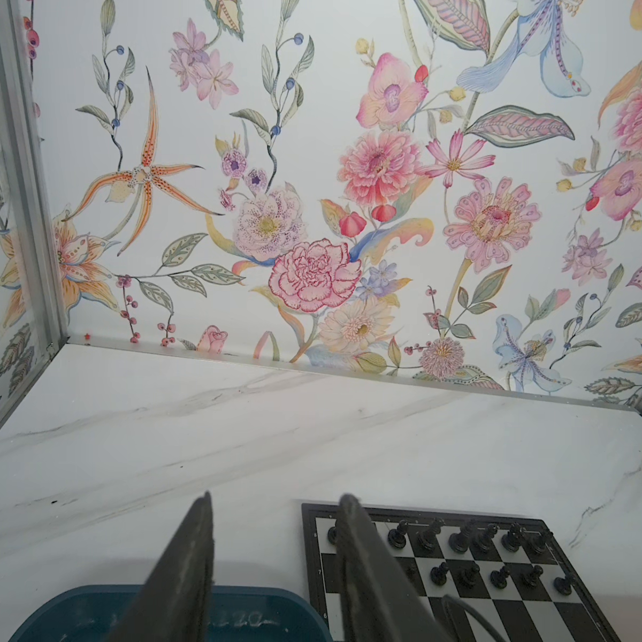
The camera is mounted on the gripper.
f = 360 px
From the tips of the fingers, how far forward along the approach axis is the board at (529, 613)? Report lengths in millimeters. About 136 mm along the axis.
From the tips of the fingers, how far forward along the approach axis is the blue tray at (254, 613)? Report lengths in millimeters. About 109 mm along the axis.
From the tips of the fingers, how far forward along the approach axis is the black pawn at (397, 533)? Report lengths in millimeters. About 197 mm along the axis.
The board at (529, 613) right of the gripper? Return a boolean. True
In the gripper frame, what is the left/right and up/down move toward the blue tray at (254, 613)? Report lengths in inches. To center the blue tray at (254, 613) on the tool axis, the gripper moves 0.6 in to the left and 10.7 in down.
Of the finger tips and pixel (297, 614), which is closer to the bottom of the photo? Pixel (297, 614) is closer to the bottom edge than the finger tips.
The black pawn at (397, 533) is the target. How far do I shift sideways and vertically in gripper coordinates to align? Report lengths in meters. Move 0.140 m to the right and 0.305 m down.
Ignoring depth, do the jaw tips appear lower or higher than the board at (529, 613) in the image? In the image, the jaw tips appear higher than the board at (529, 613).
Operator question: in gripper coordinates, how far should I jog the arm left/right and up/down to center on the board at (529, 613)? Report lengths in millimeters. Aligning the claw with the board at (529, 613) in the end effector's frame takes 262 mm to the right and 336 mm down.
